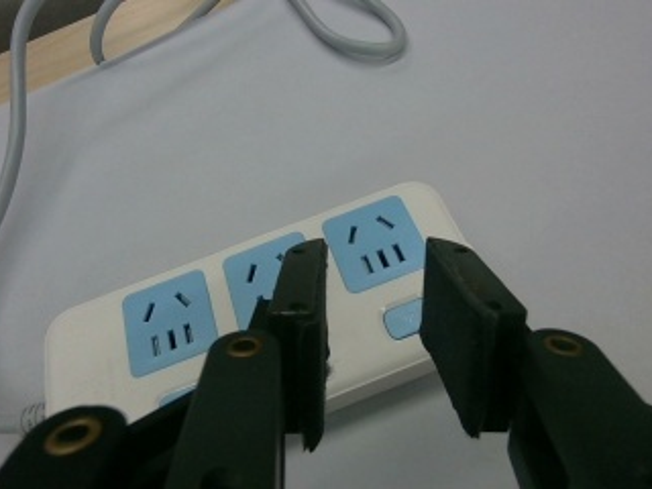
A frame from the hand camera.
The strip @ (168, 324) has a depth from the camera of 6.6 in.
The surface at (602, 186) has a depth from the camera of 8.0 in.
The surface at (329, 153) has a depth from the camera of 9.2 in.
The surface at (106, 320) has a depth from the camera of 6.8 in.
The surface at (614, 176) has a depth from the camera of 8.1 in.
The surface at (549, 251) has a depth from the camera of 7.5 in.
